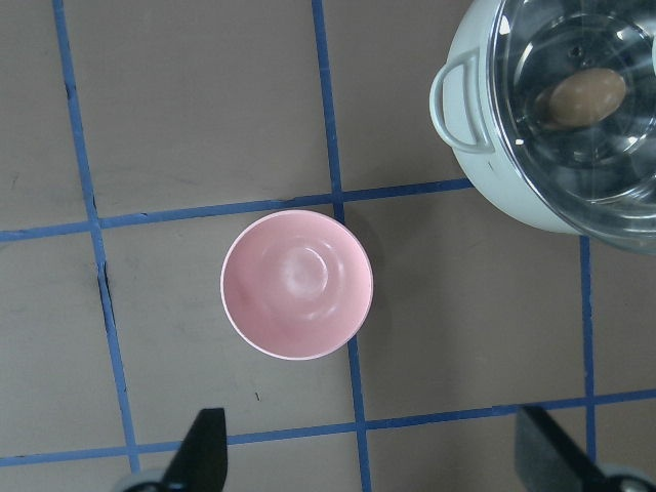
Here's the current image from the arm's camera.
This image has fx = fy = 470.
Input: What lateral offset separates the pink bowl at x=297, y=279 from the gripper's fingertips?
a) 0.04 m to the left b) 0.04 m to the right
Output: a
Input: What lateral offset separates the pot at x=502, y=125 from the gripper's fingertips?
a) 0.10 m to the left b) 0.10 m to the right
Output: b
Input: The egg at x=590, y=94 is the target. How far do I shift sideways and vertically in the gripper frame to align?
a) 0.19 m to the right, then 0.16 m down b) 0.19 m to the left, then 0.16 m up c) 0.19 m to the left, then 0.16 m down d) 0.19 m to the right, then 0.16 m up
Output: d
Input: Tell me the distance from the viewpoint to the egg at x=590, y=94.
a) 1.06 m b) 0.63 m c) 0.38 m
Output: c
